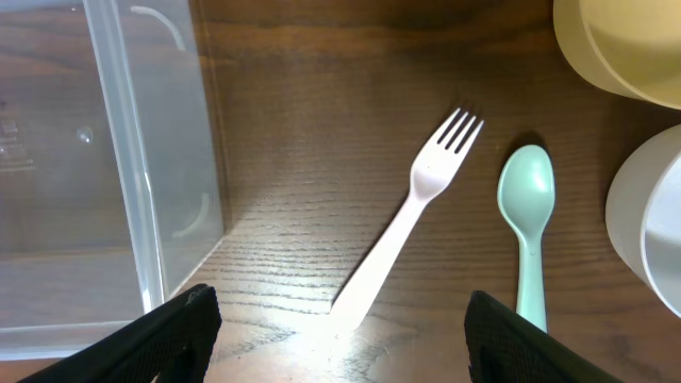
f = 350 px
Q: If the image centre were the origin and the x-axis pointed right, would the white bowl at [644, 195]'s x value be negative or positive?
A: Positive.
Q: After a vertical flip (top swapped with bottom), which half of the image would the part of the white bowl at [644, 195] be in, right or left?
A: Right.
